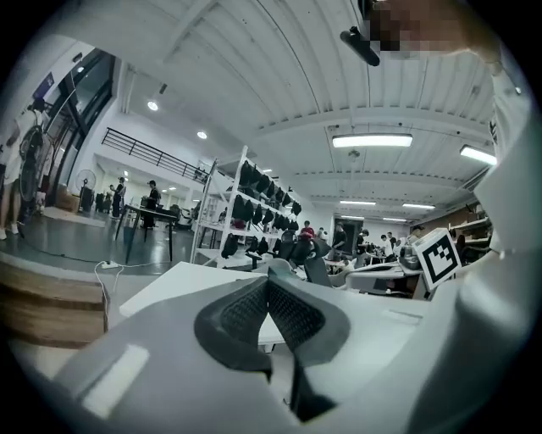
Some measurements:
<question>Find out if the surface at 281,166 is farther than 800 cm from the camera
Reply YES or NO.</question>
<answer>NO</answer>
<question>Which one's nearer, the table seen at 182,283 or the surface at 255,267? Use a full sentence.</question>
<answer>Between the table seen at 182,283 and the surface at 255,267, the one that comes first in depth is the table seen at 182,283.</answer>
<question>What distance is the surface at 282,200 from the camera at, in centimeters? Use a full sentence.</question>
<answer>Seen from the camera, the surface at 282,200 lies at a depth of 217.4 cm.</answer>
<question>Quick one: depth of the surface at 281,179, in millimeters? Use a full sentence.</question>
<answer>Seen from the camera, the surface at 281,179 lies at a depth of 3542 mm.</answer>
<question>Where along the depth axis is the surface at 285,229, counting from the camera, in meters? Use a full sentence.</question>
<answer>The distance from the camera to the surface at 285,229 is 2.343 m.</answer>
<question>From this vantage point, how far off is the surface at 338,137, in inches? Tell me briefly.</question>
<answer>The depth of the surface at 338,137 is 62.5 in.</answer>
